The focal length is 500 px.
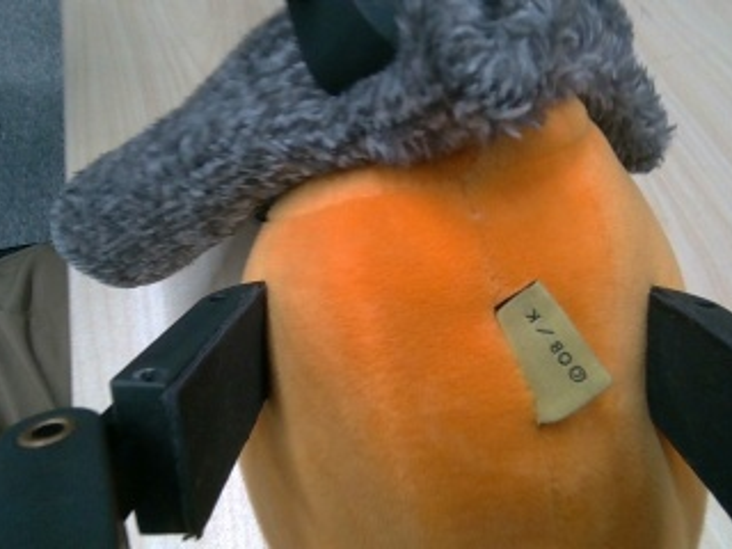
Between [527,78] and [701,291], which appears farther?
[701,291]

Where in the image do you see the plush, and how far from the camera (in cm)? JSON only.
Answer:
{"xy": [422, 378], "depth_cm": 8.9}

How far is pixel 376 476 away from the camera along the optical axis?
0.292 feet

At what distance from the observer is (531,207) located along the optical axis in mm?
94

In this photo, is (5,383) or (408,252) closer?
(408,252)

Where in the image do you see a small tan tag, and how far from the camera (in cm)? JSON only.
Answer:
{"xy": [552, 351], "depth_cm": 9.0}

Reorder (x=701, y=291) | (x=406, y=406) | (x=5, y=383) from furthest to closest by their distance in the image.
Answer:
(x=5, y=383), (x=701, y=291), (x=406, y=406)

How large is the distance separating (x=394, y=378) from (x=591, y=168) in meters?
0.056

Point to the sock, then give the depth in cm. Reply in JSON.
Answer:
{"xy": [376, 126], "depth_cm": 8.3}

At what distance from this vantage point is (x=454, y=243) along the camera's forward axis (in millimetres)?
93

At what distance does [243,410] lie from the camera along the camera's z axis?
80 mm

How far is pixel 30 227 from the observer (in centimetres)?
102.8

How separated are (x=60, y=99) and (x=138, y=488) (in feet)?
4.547

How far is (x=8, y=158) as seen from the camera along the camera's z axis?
3.637 feet

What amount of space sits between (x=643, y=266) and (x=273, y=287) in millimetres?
65

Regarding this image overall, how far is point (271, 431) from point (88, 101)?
9.36 inches

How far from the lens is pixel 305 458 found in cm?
8.7

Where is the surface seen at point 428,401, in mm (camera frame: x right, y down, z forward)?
(11, 23, 88)

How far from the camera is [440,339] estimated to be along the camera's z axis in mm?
90

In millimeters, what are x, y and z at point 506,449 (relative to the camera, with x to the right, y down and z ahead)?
(25, 31, 88)
